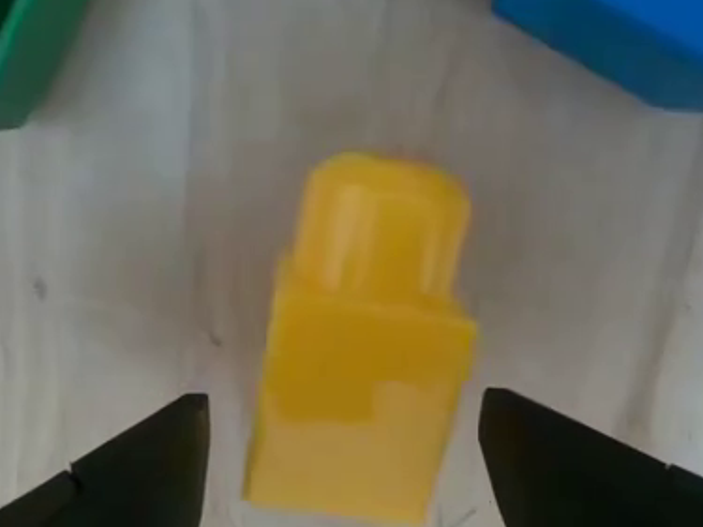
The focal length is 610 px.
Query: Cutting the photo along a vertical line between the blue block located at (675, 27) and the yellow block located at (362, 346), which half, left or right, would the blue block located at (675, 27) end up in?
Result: right
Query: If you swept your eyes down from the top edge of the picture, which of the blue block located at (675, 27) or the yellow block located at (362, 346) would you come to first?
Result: the blue block
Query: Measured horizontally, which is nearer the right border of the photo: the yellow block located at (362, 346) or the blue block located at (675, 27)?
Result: the blue block
